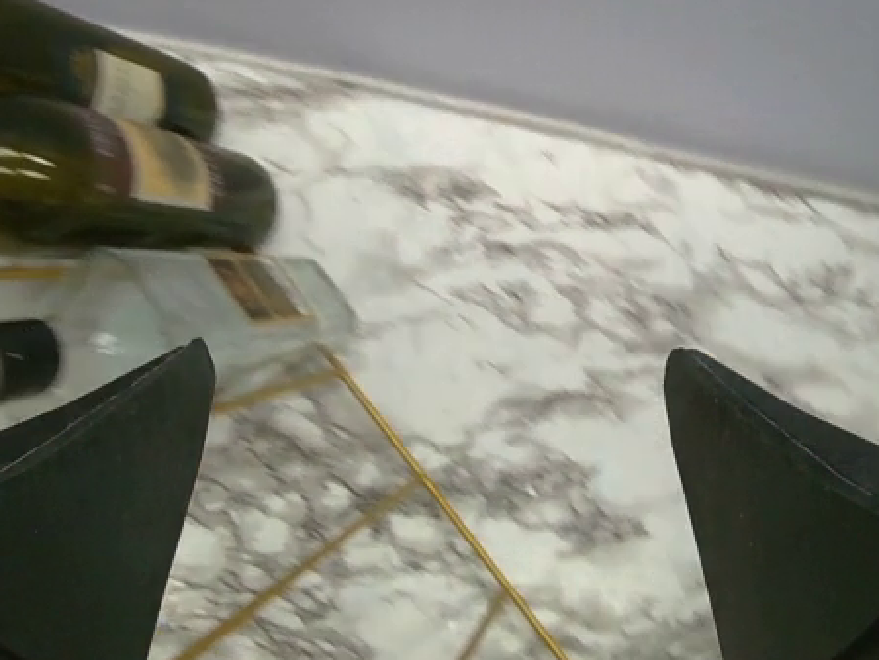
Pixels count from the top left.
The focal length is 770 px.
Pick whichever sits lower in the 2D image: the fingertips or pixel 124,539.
pixel 124,539

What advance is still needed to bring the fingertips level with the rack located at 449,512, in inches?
4.5 in

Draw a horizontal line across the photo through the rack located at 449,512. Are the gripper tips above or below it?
above

